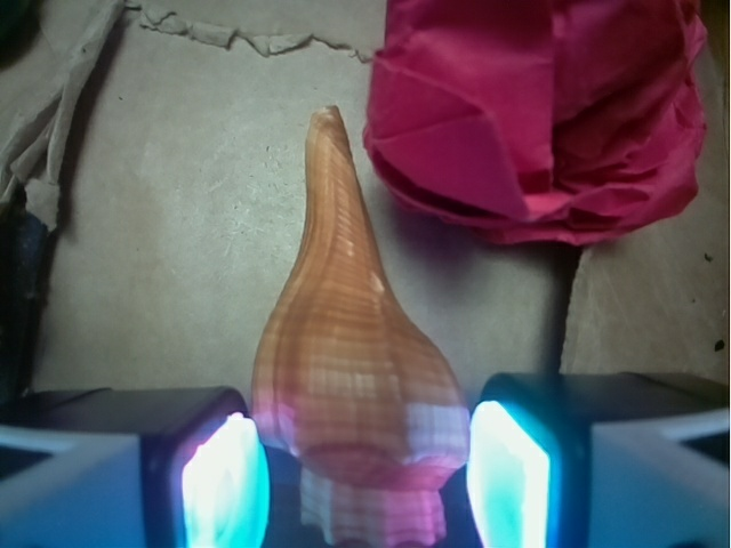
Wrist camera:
(1) Please tell me the depth of the point at [83, 254] as seen from the camera. [meters] Return JSON.
Solution: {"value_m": 0.072}
(2) How far is the point at [214, 223] from where the picture was taken, in meters? Return JSON.
Solution: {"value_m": 0.074}
(3) If I'm looking through this camera, how far away is the point at [95, 365], in meters? Return JSON.
Solution: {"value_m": 0.070}
(4) Has the point at [346, 73] got more than 0.17 meters of space between it and the camera? Return JSON.
Solution: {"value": false}
